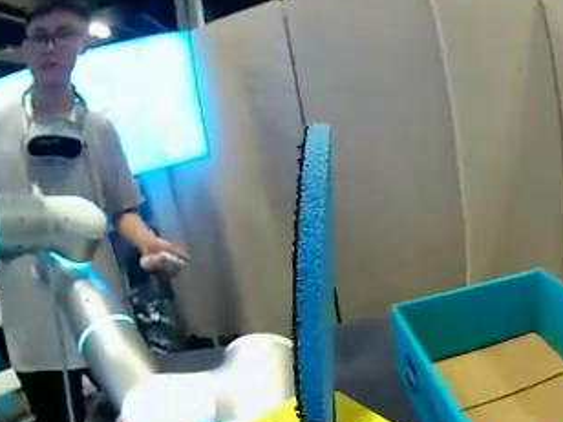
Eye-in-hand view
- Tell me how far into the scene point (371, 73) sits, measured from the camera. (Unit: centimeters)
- 161.4 cm
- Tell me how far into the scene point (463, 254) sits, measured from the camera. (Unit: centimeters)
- 168.0 cm
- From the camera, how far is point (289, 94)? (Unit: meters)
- 1.760 m
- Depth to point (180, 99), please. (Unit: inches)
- 67.9 in
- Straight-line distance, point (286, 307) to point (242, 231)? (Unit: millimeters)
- 475 mm
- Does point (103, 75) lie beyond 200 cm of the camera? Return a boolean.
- False
